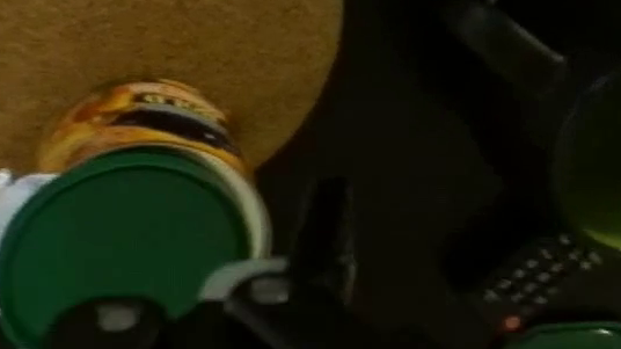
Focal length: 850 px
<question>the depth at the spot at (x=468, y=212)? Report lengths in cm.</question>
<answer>approx. 43.1 centimetres</answer>
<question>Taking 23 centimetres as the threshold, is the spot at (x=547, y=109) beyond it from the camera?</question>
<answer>yep</answer>
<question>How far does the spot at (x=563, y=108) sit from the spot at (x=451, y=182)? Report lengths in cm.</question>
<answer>approx. 13.3 centimetres</answer>
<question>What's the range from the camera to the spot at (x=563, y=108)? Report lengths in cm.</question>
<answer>approx. 29.1 centimetres</answer>
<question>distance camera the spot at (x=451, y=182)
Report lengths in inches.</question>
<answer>approx. 16.5 inches</answer>
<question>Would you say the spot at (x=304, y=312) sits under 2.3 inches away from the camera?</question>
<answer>nope</answer>
